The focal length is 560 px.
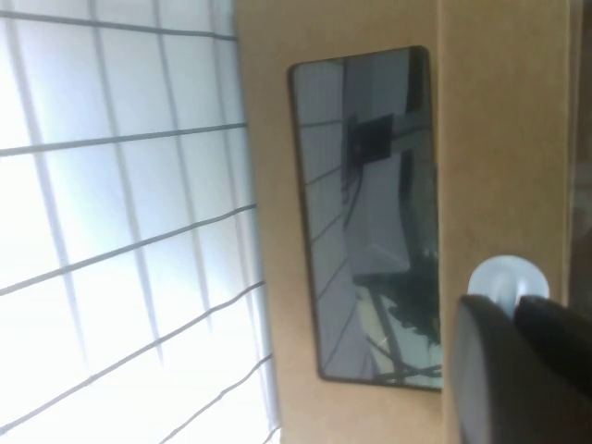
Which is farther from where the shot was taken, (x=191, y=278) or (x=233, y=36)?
(x=233, y=36)

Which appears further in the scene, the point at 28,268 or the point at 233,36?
the point at 233,36

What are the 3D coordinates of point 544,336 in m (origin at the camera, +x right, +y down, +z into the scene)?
(0.041, 0.017, 0.090)

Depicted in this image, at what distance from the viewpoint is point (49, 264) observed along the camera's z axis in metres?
0.22

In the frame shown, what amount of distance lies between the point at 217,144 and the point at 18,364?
0.16 m

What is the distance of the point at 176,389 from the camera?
0.29 m

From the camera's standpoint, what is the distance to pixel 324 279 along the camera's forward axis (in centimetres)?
32.7

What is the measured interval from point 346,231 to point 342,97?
0.243 feet

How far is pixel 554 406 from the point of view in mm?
48

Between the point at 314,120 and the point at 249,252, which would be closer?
the point at 314,120

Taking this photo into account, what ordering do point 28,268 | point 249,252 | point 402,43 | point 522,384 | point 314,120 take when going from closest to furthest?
point 522,384 < point 28,268 < point 402,43 < point 314,120 < point 249,252

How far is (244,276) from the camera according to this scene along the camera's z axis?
34.1 centimetres

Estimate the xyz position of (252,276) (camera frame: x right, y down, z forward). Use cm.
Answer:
(-2.3, 3.0, 34.7)

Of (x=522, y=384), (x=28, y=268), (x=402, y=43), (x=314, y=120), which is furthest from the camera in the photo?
(x=314, y=120)

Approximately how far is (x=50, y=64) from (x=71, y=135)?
29 millimetres

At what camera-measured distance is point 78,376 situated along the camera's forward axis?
0.771 ft

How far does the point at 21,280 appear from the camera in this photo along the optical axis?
0.21 meters

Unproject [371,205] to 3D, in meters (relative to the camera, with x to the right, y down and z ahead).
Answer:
(0.046, -0.012, 0.307)

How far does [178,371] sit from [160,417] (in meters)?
0.02

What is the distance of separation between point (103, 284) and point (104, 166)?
53mm

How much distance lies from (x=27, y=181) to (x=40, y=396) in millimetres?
84

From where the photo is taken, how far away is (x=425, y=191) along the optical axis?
0.956ft

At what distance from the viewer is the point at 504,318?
9.5 cm
